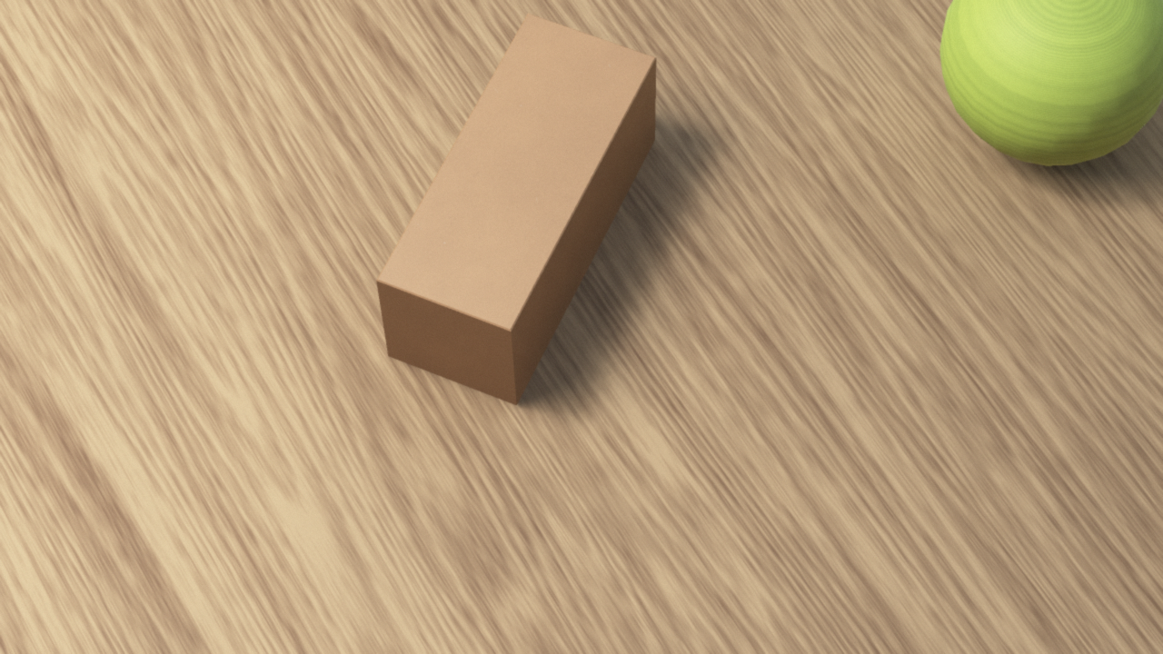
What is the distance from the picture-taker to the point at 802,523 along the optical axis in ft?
2.571

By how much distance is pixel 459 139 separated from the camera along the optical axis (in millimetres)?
802

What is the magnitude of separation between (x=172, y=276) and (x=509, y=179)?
0.386ft

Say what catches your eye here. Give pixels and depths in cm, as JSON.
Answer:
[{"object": "block", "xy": [519, 209], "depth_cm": 78.8}]

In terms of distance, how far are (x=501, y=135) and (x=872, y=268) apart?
0.126 metres

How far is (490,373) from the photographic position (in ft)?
2.608

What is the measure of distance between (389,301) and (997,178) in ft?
0.672

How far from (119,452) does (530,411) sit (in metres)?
0.126

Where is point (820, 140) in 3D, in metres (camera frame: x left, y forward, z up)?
(-0.078, 0.854, 0.061)

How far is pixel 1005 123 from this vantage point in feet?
2.661

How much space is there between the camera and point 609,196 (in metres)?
0.823

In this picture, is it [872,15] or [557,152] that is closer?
[557,152]

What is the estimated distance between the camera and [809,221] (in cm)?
83.8

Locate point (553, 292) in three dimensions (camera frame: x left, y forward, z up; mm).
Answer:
(8, 799, 11)

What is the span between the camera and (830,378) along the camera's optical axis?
2.654 feet

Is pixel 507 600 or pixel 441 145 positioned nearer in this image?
pixel 507 600

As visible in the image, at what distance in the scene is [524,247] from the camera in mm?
781

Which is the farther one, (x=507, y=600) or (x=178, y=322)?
(x=178, y=322)
